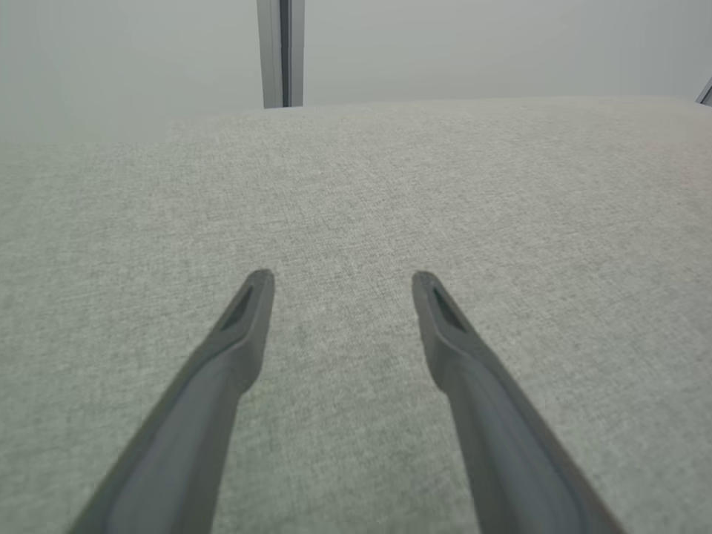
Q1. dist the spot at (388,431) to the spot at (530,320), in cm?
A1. 7.2 cm

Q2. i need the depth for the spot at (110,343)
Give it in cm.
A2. 12.2 cm

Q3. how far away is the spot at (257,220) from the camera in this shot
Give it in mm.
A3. 173 mm

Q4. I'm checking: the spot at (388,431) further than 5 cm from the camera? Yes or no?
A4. yes

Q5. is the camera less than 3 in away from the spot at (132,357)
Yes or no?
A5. no

